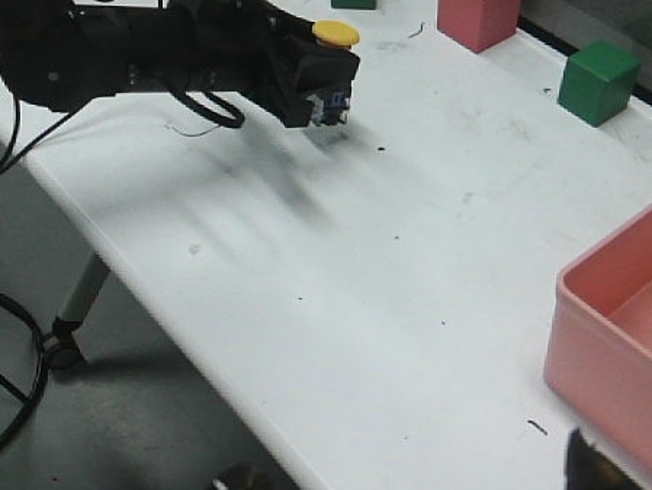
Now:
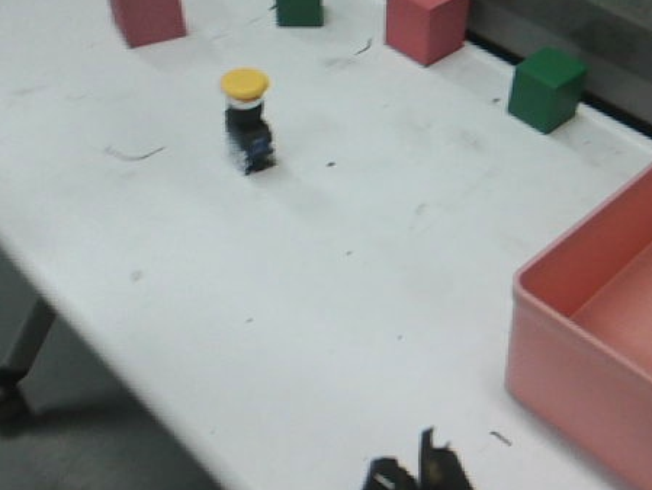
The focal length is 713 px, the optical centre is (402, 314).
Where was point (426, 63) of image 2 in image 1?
[477, 49]
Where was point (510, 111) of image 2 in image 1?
[560, 102]
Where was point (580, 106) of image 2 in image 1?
[631, 100]
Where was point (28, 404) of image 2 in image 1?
[81, 354]
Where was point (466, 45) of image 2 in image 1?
[519, 33]
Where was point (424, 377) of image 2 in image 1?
[464, 363]
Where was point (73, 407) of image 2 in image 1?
[122, 360]
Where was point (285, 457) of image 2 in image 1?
[331, 432]
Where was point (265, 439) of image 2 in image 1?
[312, 415]
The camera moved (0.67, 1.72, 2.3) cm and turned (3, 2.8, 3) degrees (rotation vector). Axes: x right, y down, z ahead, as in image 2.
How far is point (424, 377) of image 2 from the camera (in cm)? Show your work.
Match in image 1: (464, 363)
Lens distortion: small
Corrected for the turn = (464, 363) rotated by (-3, -2.8, -3) degrees = (433, 398)
Parallax in y = 398 − 377 = 21 px
Pixels from centre = 398 − 314 = 84 px
Depth = (focal length × move down − pixels from centre × move ahead) / parallax = (713 × 1.72 − 84 × 2.3) / 21 = (1226.36 − 193.2) / 21 = 1033.16 / 21 = 49.2 cm
